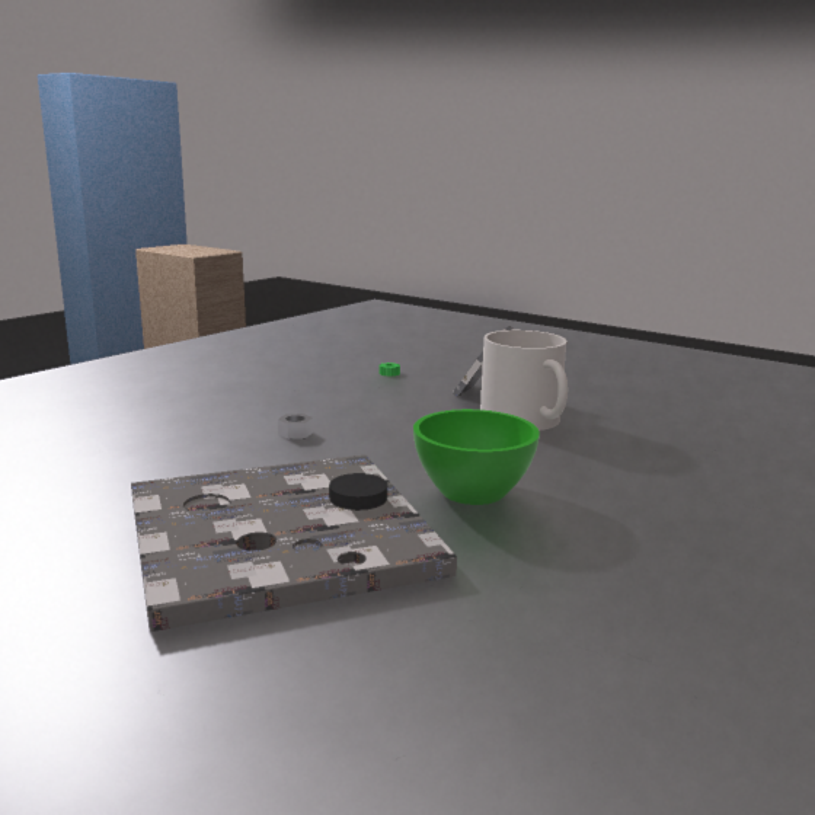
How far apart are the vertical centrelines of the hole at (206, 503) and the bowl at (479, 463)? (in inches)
Roughly 9 in
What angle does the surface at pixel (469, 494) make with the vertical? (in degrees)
Roughly 34 deg
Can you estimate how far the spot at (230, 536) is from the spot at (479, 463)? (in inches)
Roughly 8 in
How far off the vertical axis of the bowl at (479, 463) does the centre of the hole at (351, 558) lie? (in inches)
Roughly 7 in
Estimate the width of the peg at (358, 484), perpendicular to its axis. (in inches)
Roughly 2 in
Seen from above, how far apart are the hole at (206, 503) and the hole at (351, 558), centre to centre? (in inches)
Roughly 6 in
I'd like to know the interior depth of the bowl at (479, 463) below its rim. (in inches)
Roughly 2 in
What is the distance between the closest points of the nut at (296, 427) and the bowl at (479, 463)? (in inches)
Roughly 6 in
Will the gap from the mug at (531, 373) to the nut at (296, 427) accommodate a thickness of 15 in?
No
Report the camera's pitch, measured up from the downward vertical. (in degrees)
Roughly 72 deg
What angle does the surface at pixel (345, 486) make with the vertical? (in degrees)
Roughly 89 deg
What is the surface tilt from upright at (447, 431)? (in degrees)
Roughly 15 deg
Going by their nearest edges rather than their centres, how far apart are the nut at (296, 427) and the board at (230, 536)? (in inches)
Roughly 4 in
